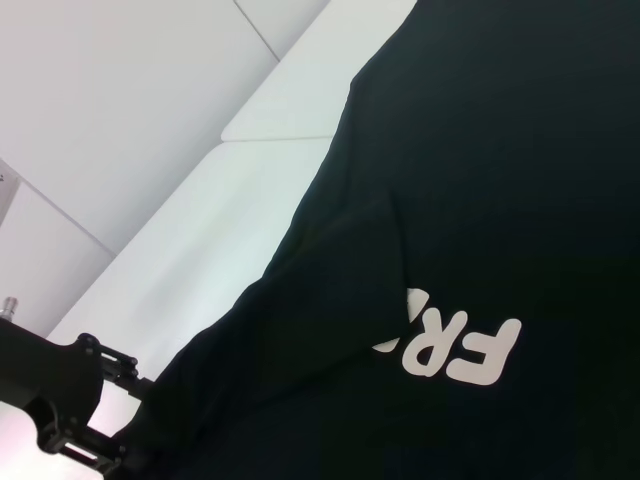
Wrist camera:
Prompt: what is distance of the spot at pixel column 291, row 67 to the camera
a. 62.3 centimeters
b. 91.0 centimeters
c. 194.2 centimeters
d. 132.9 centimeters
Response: b

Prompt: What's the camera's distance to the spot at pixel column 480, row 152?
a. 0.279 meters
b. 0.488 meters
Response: b

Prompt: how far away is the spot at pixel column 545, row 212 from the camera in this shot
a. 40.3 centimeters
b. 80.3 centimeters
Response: a

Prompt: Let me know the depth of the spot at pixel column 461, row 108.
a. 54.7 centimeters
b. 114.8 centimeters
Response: a

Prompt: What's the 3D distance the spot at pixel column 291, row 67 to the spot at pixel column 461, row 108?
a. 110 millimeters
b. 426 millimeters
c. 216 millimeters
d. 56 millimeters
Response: b

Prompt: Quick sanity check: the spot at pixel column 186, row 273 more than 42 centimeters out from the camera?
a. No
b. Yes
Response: b

